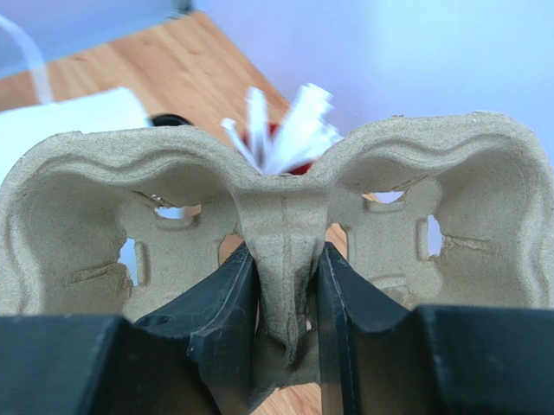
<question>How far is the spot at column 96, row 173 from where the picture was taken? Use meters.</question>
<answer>approximately 0.125 m</answer>
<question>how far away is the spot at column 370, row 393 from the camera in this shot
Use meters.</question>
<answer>approximately 0.055 m</answer>
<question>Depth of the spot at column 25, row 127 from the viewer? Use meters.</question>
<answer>approximately 0.315 m</answer>
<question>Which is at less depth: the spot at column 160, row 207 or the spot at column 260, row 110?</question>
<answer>the spot at column 160, row 207</answer>
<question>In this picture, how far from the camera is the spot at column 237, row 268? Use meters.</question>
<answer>approximately 0.110 m</answer>
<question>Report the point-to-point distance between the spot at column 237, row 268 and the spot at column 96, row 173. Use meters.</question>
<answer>approximately 0.059 m</answer>
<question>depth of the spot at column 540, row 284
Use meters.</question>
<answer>approximately 0.138 m</answer>
